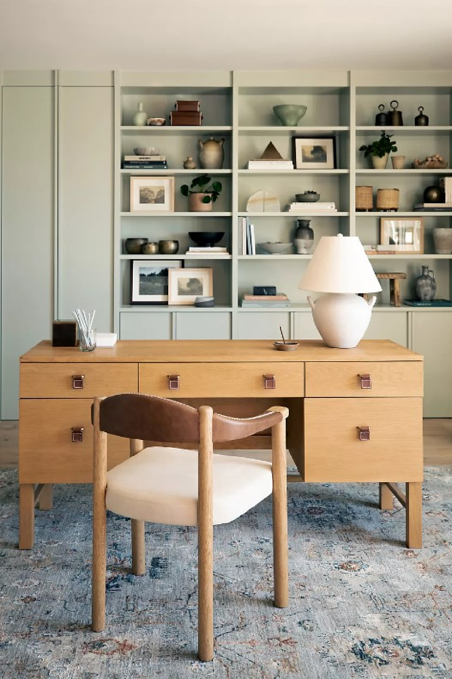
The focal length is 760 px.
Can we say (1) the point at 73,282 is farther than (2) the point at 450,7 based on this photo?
Yes

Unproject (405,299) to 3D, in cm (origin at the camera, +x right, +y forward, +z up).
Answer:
(139, 586, 31)

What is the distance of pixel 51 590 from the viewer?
2684 millimetres

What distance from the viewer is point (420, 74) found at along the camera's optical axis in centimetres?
547

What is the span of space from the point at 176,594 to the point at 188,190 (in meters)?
3.67

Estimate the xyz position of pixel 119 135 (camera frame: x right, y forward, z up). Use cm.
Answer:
(-77, 544, 146)

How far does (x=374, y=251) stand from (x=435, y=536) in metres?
2.81

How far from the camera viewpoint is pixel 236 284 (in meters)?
5.54

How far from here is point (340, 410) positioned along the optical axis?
310 centimetres

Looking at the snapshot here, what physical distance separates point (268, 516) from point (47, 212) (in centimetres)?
306

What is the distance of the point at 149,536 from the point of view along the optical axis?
3.21 m

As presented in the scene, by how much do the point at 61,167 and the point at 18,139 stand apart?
362 millimetres

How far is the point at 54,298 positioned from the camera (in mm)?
5535

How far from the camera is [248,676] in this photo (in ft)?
7.01

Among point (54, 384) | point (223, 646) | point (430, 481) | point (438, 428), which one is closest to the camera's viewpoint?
point (223, 646)

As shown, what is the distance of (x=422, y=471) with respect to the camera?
3.11 m

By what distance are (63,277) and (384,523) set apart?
312 centimetres

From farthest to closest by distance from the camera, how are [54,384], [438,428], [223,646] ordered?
[438,428] → [54,384] → [223,646]

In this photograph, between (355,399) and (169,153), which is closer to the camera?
(355,399)

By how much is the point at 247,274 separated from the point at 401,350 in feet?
9.12

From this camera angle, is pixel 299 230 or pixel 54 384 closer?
pixel 54 384

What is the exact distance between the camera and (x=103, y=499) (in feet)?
7.84

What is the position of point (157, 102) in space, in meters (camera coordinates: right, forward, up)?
(-0.52, 5.76, 1.80)
